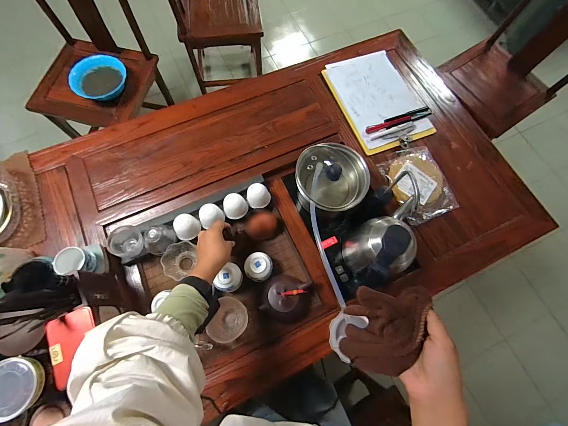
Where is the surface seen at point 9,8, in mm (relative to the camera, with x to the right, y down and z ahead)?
(-1669, -1242, 1650)

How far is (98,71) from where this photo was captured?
1129 mm

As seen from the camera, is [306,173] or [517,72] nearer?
[306,173]

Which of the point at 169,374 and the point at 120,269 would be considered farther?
the point at 120,269

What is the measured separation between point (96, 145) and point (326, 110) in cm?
65.7

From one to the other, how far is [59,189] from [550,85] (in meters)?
1.996

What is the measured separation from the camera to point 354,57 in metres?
0.880

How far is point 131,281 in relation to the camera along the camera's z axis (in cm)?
67.1

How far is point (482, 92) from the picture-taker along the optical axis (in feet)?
4.562

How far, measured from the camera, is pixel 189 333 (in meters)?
0.389

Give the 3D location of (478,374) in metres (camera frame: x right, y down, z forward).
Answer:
(1.016, 0.846, 1.418)

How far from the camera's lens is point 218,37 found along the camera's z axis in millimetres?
1394

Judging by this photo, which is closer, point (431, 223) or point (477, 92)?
point (431, 223)

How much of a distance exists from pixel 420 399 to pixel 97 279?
2.053ft

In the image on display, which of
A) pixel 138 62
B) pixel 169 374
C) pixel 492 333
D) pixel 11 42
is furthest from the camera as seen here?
pixel 11 42

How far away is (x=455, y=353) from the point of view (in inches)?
12.94

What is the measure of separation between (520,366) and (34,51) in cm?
333.4

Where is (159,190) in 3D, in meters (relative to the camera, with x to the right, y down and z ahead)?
(-0.329, -0.059, 0.716)

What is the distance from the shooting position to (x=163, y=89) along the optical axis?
138.1cm

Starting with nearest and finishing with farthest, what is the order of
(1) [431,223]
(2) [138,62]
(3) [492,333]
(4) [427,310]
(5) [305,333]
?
1. (4) [427,310]
2. (5) [305,333]
3. (1) [431,223]
4. (2) [138,62]
5. (3) [492,333]

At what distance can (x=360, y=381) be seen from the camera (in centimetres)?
120.1

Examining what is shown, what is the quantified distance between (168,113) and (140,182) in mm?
223

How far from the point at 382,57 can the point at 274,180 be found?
55.6cm
